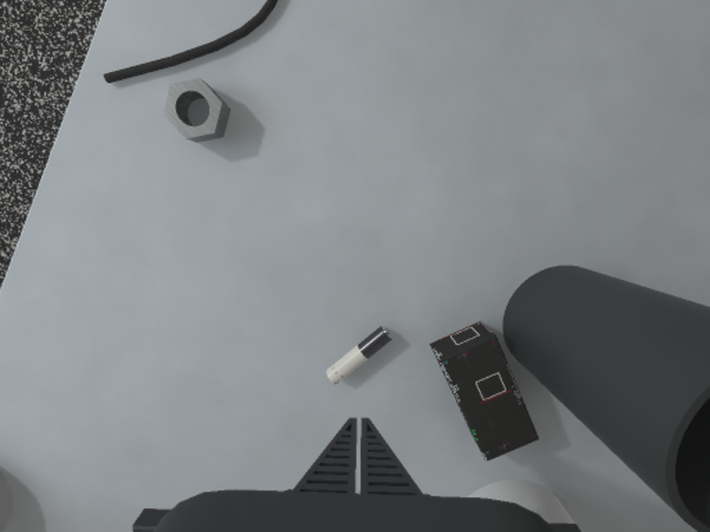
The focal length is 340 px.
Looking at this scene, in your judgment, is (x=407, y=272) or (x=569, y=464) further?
(x=569, y=464)

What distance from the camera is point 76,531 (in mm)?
233

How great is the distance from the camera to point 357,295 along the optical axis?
20.5cm

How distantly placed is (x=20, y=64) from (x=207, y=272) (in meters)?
1.19

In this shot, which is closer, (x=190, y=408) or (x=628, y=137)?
(x=628, y=137)

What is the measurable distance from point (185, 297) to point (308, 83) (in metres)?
0.14

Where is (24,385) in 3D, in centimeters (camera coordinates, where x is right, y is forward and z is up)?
(-20.2, 21.0, -7.3)

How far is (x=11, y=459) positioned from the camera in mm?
220

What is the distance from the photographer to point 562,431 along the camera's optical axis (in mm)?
229

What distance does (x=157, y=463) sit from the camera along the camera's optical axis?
22.4cm

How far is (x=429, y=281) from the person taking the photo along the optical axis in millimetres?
205

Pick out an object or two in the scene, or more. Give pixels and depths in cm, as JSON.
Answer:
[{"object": "mug", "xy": [624, 373], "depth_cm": 12.3}, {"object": "box", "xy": [484, 389], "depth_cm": 19.5}, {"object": "battery", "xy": [358, 355], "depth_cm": 20.2}, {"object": "nut", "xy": [182, 105], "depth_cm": 17.4}]

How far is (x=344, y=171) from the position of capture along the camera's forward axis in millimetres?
190

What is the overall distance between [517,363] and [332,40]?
8.48 inches

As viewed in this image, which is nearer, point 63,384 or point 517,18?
point 517,18

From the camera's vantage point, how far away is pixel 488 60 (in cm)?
18.1

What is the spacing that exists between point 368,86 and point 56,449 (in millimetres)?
292

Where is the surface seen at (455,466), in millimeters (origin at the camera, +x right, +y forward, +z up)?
(68, 232, -135)
